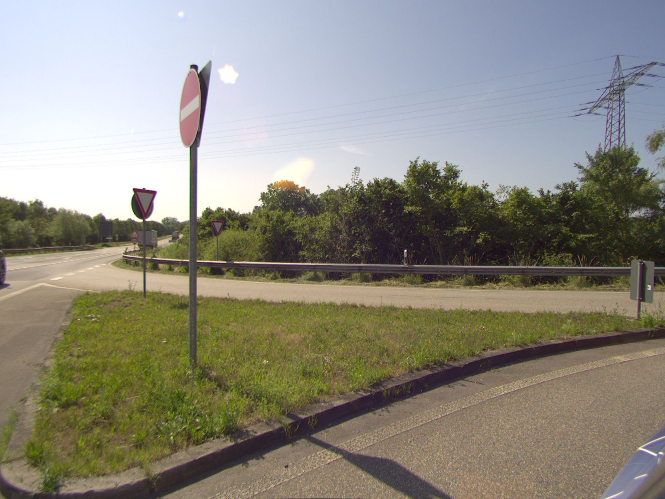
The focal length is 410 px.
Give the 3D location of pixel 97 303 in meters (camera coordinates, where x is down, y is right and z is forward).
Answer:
(1.16, -5.25, 9.08)

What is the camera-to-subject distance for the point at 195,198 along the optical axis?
421 centimetres

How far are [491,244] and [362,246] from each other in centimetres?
682

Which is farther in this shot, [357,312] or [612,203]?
[612,203]

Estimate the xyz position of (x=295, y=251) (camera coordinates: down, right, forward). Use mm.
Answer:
(131, -2502, 27390)

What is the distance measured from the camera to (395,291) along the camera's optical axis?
13.5 metres

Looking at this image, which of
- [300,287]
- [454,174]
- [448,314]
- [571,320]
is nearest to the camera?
[571,320]

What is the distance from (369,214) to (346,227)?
1548mm

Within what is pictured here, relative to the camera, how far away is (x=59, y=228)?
71224 millimetres

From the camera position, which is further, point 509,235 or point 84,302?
point 509,235

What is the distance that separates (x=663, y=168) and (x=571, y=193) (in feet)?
40.8

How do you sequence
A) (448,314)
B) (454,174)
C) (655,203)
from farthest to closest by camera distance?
(655,203), (454,174), (448,314)

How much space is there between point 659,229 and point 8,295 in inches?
1300

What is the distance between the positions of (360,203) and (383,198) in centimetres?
142

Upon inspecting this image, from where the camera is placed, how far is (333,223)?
26.1 m

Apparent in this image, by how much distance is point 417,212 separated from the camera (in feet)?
69.8

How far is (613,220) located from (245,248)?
2765 centimetres

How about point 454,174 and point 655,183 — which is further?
point 655,183

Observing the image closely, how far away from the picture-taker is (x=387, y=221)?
949 inches

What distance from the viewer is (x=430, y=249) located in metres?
24.7

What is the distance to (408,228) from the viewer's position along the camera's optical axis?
22363 mm

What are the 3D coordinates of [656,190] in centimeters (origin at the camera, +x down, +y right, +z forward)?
(-337, 1902, 2482)

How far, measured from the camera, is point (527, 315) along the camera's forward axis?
26.9ft
